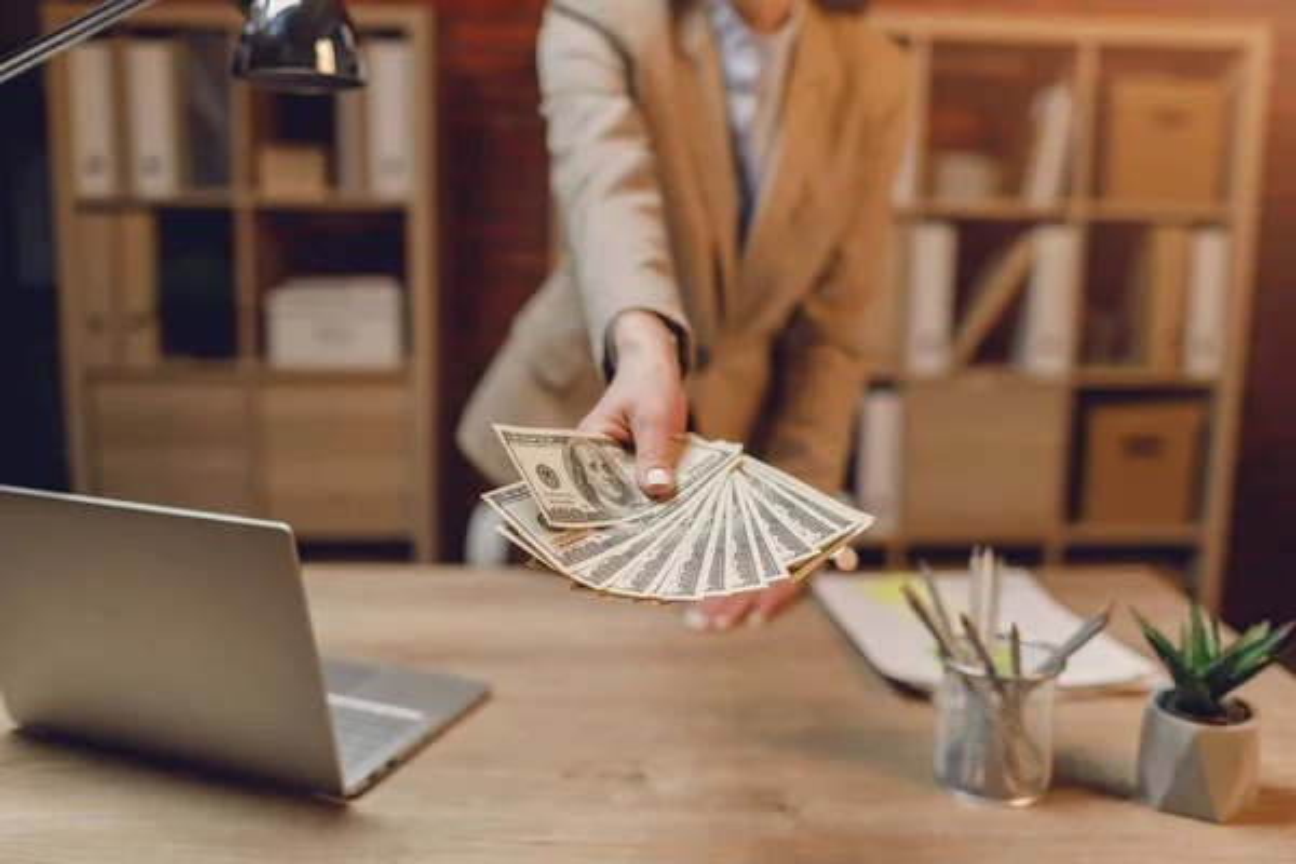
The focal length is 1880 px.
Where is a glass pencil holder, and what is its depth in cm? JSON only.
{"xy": [996, 724], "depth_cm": 114.0}
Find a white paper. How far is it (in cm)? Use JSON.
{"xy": [1016, 603], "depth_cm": 138.8}
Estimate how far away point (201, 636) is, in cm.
111.6
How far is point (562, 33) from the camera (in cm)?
143.6
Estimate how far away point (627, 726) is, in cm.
121.2
